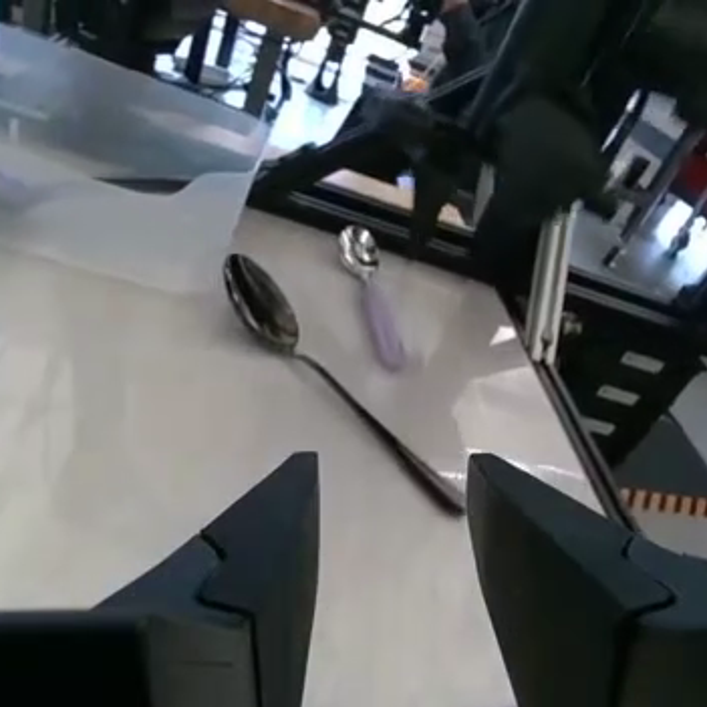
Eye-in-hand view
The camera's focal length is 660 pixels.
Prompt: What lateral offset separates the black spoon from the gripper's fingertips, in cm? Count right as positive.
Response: -1.4

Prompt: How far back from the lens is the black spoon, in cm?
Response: 38.8

